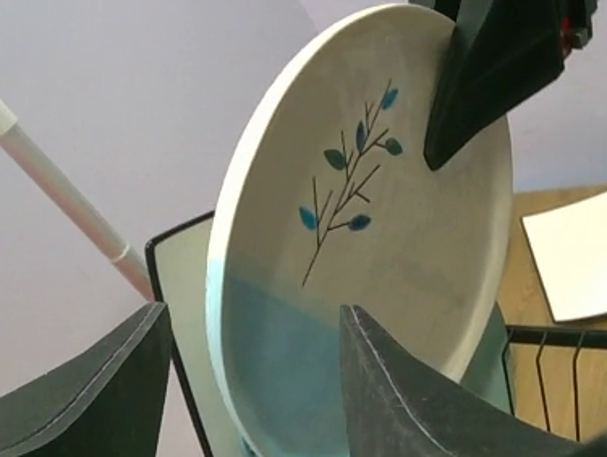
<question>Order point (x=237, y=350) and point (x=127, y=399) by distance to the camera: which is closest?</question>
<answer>point (x=127, y=399)</answer>
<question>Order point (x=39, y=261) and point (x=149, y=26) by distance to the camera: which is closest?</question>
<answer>point (x=39, y=261)</answer>
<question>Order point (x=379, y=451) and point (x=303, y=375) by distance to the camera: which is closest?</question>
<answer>point (x=379, y=451)</answer>
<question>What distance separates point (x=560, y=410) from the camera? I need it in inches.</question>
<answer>25.3</answer>
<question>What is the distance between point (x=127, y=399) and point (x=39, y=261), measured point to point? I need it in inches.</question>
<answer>24.5</answer>
